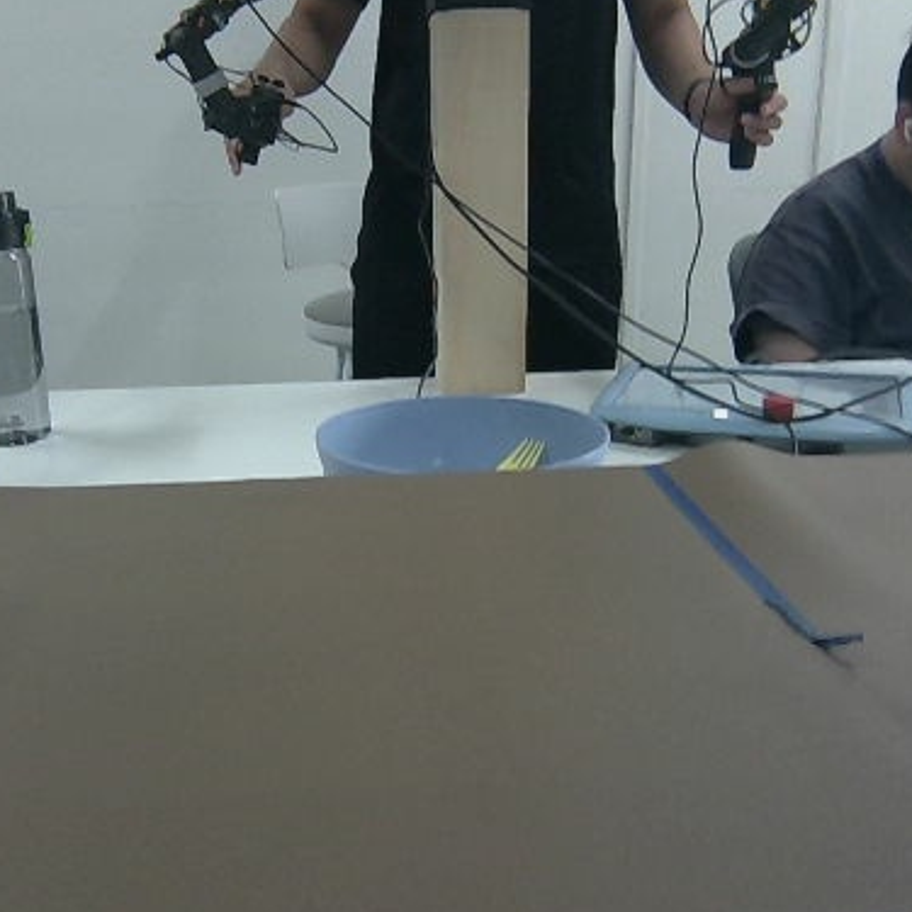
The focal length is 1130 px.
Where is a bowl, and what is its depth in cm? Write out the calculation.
Pixel: (434, 434)
Edge pixels: (317, 435), (606, 435)
Span in the image = 606 - 317 = 289 px
Real span ≈ 19.6 cm
Depth = focal length · real span / span in the image = 1130 · 19.6 / 289 = 76.6 cm
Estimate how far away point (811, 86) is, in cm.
244.8
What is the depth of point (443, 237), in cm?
119.4
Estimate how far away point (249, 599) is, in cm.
49.5
